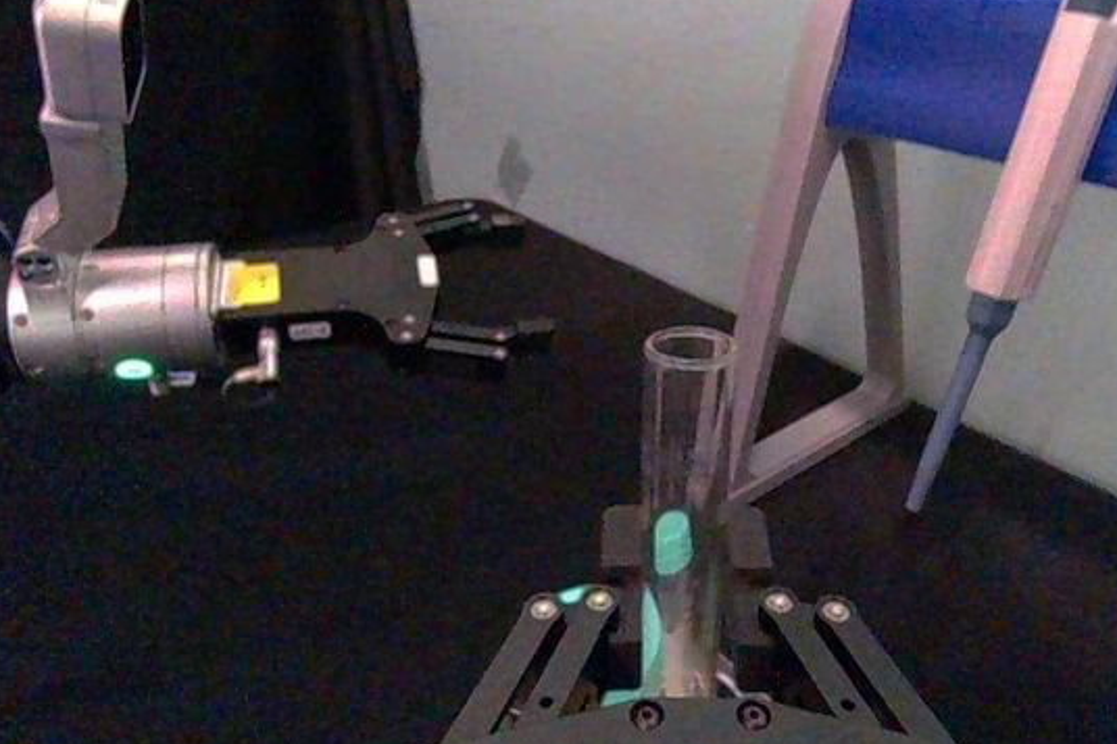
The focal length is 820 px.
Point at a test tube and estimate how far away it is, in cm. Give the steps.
Location: (680, 349)
Opposite edges: (643, 510), (724, 513)
Apparent size = √((724 - 643)² + (513 - 510)²) = 81 px
Real size ≈ 1.4 cm
Distance from the camera = focal length × real size / apparent size = 820 × 1.4 / 81 = 14.2 cm
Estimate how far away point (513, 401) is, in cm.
54.2
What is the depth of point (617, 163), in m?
0.731
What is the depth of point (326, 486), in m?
0.461
